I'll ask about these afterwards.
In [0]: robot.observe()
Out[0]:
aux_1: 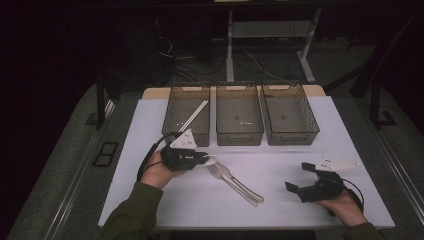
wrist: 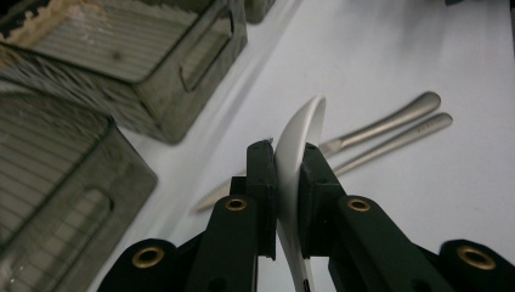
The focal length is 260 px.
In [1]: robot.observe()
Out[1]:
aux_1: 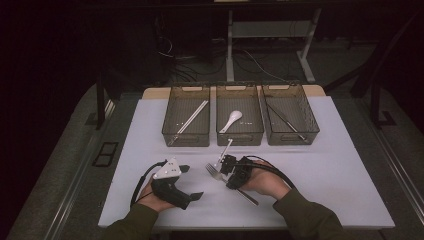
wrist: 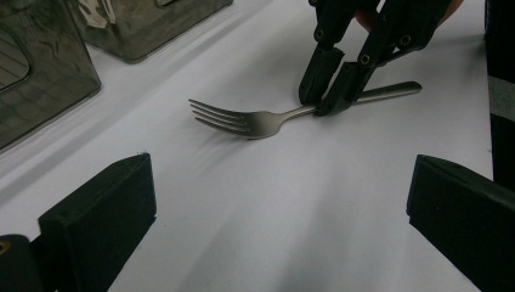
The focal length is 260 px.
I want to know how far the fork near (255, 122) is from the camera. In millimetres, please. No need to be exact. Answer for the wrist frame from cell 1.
Around 178 millimeters.
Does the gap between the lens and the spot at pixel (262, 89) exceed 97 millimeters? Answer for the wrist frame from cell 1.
Yes.
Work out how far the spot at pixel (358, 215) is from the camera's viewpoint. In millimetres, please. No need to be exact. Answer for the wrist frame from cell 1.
Around 147 millimeters.
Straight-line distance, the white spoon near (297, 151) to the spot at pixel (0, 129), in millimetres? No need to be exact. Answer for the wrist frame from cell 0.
Around 296 millimeters.
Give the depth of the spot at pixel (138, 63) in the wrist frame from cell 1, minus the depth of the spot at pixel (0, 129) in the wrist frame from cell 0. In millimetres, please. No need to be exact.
-36 millimeters.
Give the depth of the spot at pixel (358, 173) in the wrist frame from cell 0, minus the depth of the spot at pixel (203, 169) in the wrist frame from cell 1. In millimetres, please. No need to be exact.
52 millimeters.
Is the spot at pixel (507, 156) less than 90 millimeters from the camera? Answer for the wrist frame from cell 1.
No.
